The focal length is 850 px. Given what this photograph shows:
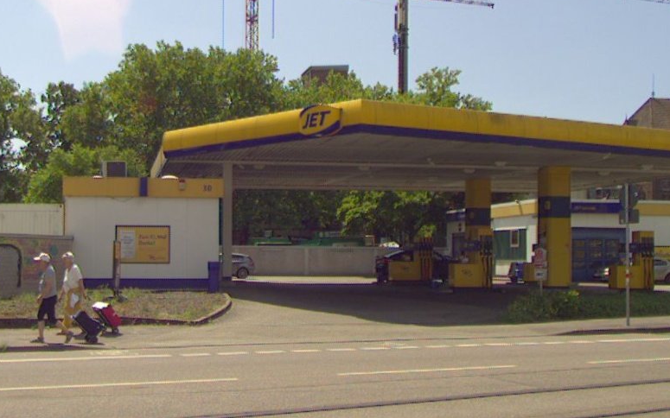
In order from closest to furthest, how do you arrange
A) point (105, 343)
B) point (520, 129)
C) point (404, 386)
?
1. point (404, 386)
2. point (105, 343)
3. point (520, 129)

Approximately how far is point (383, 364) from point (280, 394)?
271cm

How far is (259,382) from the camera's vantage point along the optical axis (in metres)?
9.38

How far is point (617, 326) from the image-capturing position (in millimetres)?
20007

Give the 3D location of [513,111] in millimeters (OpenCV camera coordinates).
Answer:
(5227, -2793, 27327)

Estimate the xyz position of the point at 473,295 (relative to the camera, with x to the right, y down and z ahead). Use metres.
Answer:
(4.23, 2.67, 28.19)

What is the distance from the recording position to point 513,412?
844 centimetres

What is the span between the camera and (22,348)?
495 inches

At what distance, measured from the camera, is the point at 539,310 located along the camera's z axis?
78.4 feet

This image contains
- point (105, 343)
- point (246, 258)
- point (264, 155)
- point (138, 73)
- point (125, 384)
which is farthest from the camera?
point (138, 73)

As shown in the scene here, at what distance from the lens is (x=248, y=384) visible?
926 cm

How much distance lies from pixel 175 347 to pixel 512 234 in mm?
42044

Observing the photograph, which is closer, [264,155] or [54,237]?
[54,237]

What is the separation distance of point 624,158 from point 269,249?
29460 millimetres

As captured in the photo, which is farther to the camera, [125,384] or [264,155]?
[264,155]

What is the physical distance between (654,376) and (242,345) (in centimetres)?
592

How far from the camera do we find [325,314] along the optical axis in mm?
20816

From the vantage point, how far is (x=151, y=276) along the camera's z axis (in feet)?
90.4

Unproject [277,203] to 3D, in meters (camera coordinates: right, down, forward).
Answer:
(-4.66, -0.43, 68.10)

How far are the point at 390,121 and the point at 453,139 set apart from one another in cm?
518

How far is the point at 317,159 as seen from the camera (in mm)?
35434

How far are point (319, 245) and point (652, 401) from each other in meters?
52.1

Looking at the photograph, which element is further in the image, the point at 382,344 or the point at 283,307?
the point at 283,307
